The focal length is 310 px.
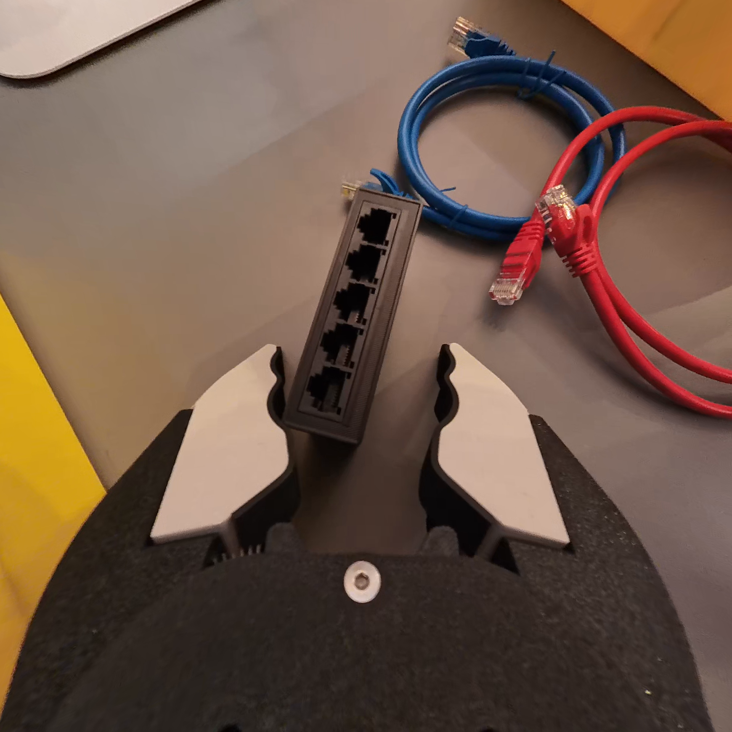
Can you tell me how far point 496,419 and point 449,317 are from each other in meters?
0.074

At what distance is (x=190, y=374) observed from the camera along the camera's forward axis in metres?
0.142

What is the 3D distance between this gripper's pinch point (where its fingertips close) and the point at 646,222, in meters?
0.167

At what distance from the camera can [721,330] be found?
15.1cm

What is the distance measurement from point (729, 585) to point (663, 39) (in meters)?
0.281

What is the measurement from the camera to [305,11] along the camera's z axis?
19.5 cm

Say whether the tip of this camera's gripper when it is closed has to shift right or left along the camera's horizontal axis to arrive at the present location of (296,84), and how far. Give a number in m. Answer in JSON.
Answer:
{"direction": "left", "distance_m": 0.040}

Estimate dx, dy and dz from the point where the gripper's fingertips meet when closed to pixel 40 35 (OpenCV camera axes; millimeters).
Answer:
(-190, -186, 37)

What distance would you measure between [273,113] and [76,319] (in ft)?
0.500

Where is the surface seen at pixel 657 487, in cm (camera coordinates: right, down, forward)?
(12.7, 5.3, 13.4)

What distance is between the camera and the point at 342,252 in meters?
0.101

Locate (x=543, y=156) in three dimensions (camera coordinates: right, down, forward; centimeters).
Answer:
(10.0, -11.8, 17.3)

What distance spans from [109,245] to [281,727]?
19.9 cm

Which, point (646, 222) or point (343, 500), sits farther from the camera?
point (646, 222)

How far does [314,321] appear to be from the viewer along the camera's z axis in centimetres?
9.4

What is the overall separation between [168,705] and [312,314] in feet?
0.428

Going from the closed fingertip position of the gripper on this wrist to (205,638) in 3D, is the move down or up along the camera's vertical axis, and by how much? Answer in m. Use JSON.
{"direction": "down", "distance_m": 0.047}

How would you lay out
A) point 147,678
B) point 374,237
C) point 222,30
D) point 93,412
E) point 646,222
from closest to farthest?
point 147,678 → point 374,237 → point 93,412 → point 646,222 → point 222,30

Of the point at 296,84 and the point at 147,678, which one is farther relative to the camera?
the point at 296,84

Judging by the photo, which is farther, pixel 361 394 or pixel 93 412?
pixel 93 412

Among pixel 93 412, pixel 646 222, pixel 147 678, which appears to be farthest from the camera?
pixel 646 222

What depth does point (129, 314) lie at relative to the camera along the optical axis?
148 mm

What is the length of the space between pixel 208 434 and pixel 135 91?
0.222m

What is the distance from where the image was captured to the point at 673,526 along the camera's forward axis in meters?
0.131

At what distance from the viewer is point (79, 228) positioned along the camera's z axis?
157mm

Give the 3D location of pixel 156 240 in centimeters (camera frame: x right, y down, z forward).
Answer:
(-10.7, -6.4, 15.7)

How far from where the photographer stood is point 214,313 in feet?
0.488
